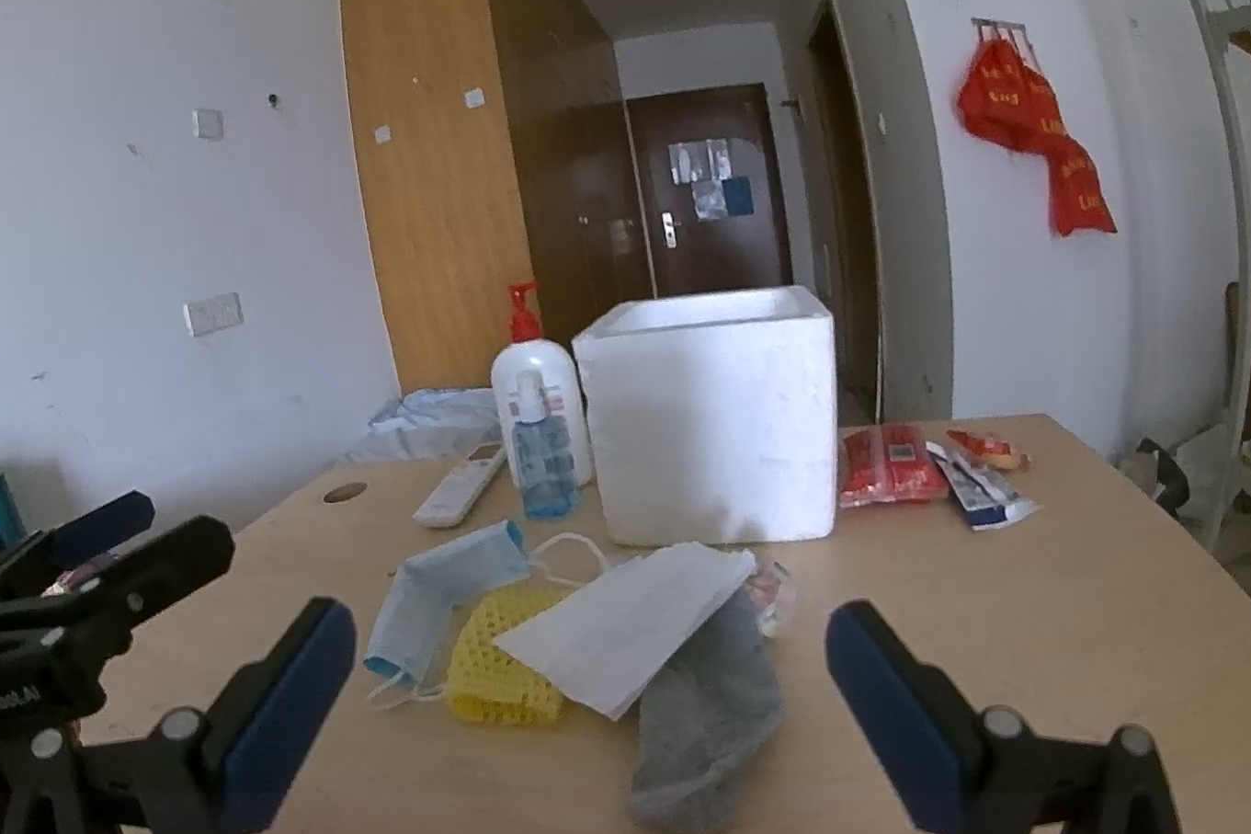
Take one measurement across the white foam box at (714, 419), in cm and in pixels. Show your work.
Physical size ≈ 17.0 cm
Opposite edges: (589, 429), (837, 410)
Apparent size = √((837 - 589)² + (429 - 410)²) = 249 px
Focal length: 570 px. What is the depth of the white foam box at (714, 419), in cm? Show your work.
Depth = focal length · physical size / apparent size = 570 · 17.0 / 249 = 38.9 cm
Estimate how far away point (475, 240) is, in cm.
172.7
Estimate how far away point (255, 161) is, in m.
1.261
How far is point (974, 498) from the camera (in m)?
0.362
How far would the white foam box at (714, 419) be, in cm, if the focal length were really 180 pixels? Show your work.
Depth = focal length · physical size / apparent size = 180 · 17.0 / 249 = 12.3 cm
